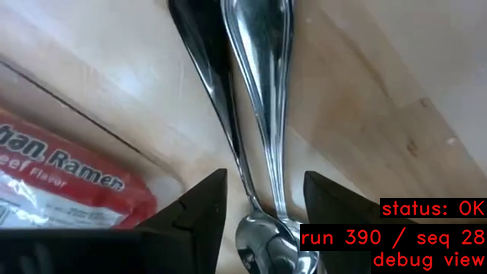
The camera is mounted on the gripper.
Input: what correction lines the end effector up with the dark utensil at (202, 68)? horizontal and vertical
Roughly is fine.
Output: 25mm to the left, 48mm up
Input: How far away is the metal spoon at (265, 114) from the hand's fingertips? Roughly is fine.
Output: around 33mm
